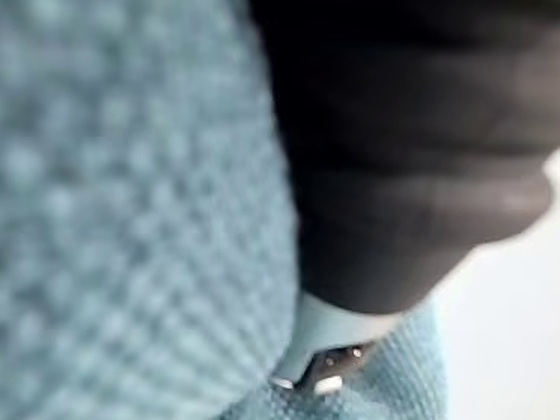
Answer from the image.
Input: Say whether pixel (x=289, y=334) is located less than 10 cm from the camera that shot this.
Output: Yes
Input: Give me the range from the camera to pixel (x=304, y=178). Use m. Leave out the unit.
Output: 0.062
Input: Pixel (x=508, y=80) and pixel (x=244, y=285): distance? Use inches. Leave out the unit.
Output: 1.4
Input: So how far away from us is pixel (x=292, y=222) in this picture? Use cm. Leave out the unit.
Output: 6.4
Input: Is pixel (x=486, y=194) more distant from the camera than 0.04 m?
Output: Yes
